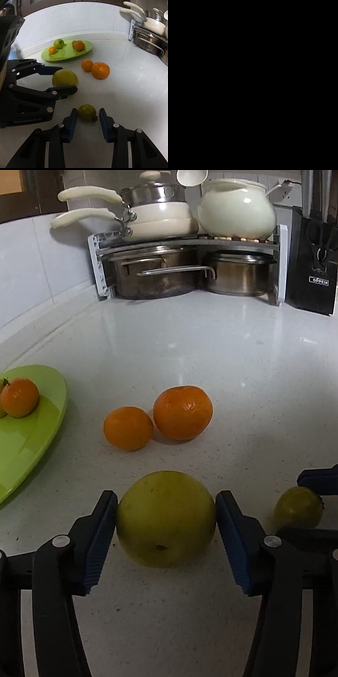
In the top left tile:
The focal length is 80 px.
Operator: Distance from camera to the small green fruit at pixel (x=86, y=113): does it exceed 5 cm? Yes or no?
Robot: yes
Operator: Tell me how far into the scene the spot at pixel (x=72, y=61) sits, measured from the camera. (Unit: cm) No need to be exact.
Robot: About 25 cm.
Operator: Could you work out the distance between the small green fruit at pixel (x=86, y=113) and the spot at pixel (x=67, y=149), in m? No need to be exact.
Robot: It comes to 0.07 m.
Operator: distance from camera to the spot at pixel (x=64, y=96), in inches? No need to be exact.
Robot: That's 4 in.
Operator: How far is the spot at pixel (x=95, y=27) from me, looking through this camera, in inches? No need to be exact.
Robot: Somewhere near 15 in.
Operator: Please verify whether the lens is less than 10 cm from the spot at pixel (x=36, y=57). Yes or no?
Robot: no
